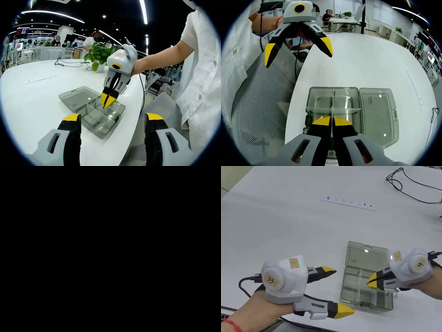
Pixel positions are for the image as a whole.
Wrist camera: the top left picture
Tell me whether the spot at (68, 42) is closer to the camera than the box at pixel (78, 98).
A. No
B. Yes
A. No
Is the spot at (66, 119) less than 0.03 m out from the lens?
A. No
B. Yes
A. No
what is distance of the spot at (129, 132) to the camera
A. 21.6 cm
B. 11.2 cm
A. 21.6 cm
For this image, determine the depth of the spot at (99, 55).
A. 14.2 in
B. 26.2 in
B. 26.2 in
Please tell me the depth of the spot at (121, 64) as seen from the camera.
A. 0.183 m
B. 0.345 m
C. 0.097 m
A. 0.183 m
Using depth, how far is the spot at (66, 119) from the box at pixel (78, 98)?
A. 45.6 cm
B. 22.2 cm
B. 22.2 cm
